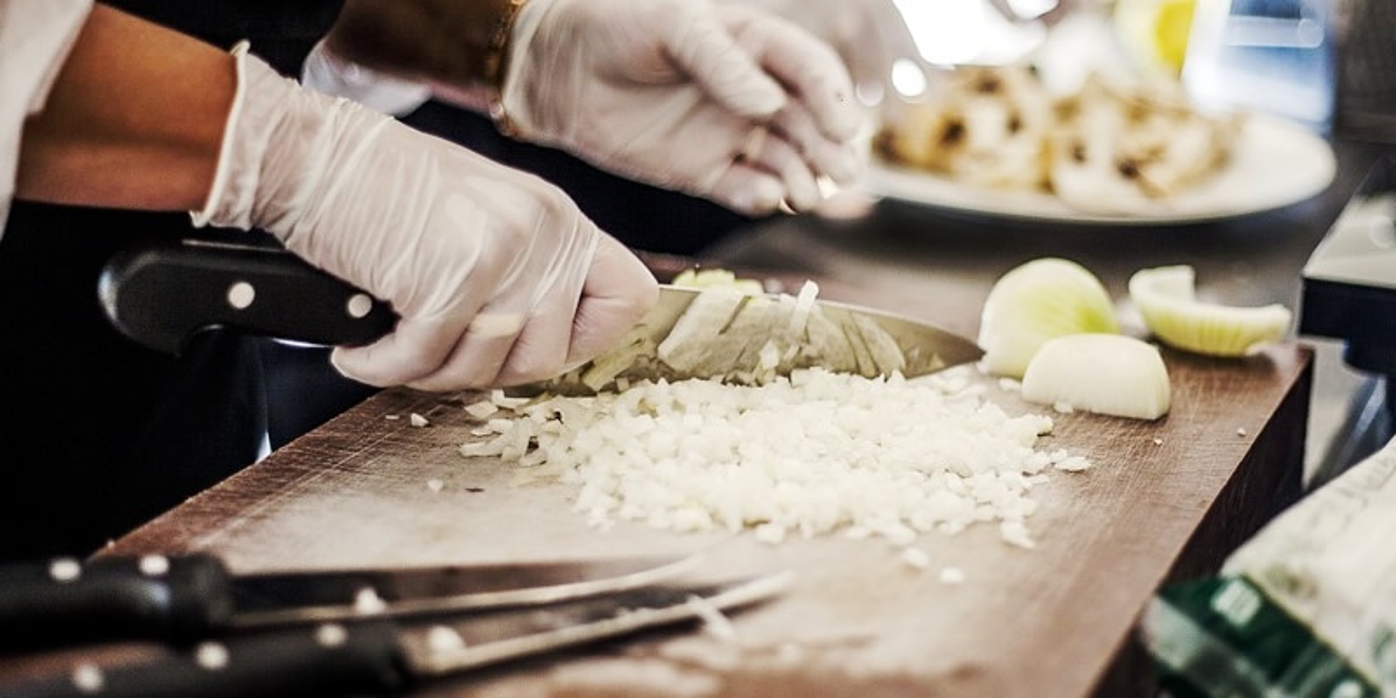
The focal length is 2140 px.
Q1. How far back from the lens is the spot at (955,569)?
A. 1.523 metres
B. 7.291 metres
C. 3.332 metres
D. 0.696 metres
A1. D

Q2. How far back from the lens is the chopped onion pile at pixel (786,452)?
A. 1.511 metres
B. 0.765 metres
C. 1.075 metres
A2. B

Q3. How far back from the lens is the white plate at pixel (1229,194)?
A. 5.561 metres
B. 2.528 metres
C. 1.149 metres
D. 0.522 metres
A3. C

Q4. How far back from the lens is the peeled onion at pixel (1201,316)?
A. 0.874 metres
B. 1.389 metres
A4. A

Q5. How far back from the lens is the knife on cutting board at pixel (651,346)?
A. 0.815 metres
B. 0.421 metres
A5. A

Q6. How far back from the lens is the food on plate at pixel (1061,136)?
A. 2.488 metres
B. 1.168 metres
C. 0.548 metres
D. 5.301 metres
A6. B

